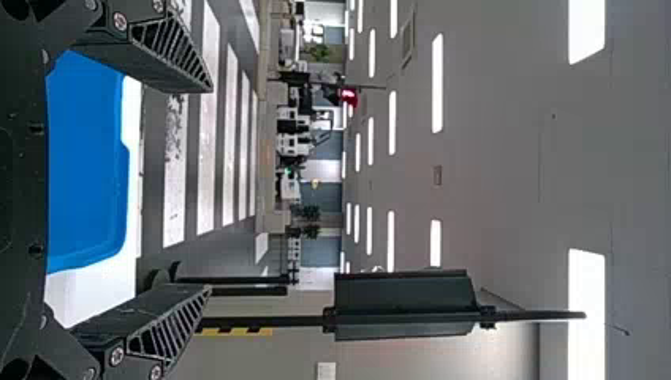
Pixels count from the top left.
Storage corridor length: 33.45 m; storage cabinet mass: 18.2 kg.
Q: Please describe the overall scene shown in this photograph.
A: The photograph shows a large indoor space, viewed sideways, with rows of bright lights along a pale ceiling. The floor bears broad white stripes resembling a pedestrian crossing, and structures resembling traffic signals stand nearby. Dark gripper fingers and a bright blue object occupy one edge of the view, while plants and office-like furnishings appear in the background.
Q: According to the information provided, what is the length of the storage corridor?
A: The length of the storage corridor is given as 33.45 m.
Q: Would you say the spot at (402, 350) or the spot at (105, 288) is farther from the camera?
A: the spot at (402, 350)
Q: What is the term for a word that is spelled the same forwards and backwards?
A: Such a word is called a palindrome.
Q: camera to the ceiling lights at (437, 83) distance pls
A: 14.5 feet
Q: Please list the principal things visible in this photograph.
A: Gripper fingers, blue object, striped floor, traffic signals, ceiling lights, plants
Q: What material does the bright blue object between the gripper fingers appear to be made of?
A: The bright blue object appears to be made of plastic.
